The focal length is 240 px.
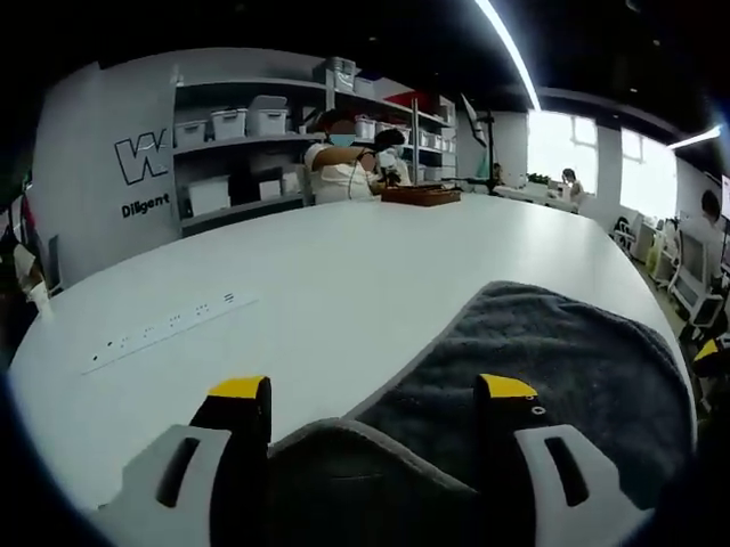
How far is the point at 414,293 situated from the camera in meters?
0.29

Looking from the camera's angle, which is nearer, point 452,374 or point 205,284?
point 452,374

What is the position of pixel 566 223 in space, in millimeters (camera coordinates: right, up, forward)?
(840, 211, 760)

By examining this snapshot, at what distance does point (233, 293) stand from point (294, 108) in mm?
2836

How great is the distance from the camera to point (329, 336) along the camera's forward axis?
0.726ft

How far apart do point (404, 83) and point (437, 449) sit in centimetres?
482.1

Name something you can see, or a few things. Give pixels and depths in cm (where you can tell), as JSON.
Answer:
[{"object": "brown tray", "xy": [419, 195], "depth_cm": 92.2}, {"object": "table stand shelves", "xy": [251, 148]}, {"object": "white table", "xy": [342, 285], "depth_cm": 31.8}, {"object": "white power strip", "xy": [171, 328], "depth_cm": 21.6}]

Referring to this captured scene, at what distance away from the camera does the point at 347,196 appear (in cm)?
127.4

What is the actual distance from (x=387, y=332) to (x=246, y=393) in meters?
0.16

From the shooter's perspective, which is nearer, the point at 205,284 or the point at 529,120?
the point at 205,284

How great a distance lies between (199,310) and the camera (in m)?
0.26

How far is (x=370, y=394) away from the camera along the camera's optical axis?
157 mm

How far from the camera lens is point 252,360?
7.34 inches

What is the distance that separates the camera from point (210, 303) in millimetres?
274

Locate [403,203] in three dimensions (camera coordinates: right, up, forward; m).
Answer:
(0.144, 0.296, 0.987)

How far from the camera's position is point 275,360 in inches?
7.46

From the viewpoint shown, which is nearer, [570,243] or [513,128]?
[570,243]

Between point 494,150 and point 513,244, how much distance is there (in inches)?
223.65
